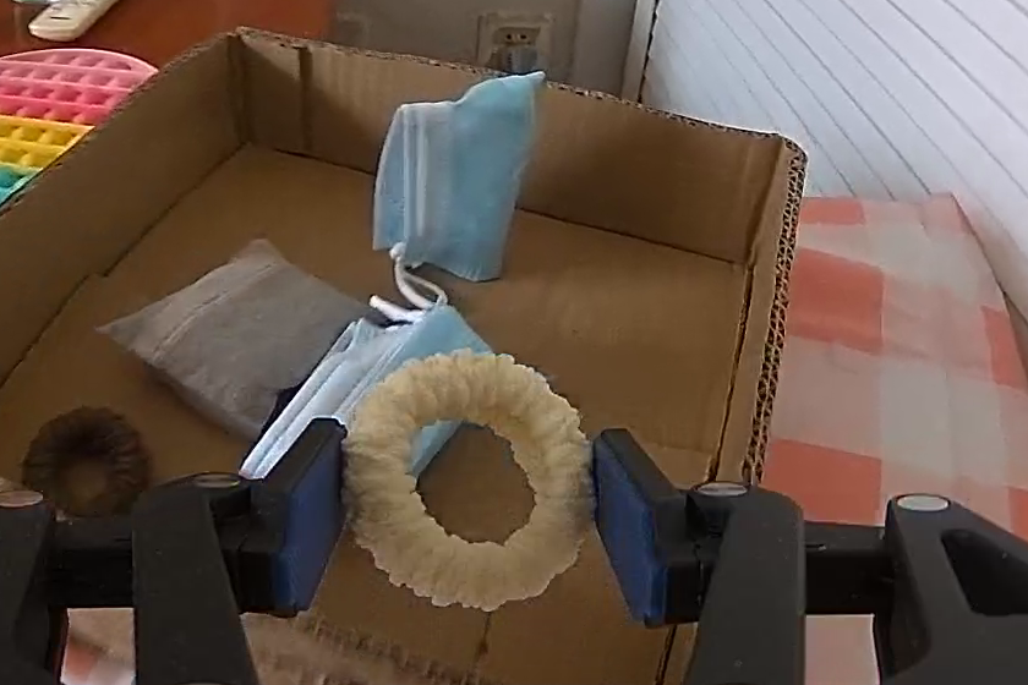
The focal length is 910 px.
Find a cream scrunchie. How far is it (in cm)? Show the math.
Location: (492, 390)
Endpoints: (458, 351), (477, 608)
Span in pixels = sqrt((477 - 458)^2 + (608 - 351)^2) = 258 px
Actual span ≈ 3.9 cm
Distance from the camera = focal length * actual span / span in pixels = 910 * 3.9 / 258 = 13.8 cm
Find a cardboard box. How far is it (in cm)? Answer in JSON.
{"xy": [641, 285], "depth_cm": 36.3}
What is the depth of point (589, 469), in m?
0.129
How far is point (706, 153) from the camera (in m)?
0.355
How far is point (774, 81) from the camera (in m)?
0.674
